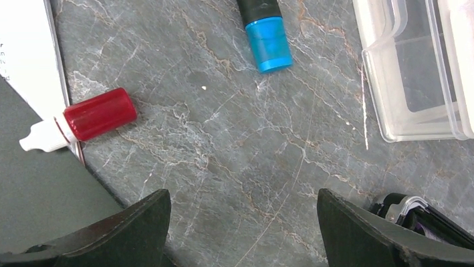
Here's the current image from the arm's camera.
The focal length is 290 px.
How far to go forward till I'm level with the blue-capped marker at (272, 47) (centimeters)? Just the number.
9.6
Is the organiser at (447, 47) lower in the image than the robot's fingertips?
no
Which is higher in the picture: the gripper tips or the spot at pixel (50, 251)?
the gripper tips
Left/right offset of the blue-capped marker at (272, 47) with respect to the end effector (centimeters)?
right: 1.8
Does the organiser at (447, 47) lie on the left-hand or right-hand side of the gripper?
right
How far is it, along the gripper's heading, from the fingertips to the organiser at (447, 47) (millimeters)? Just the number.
79
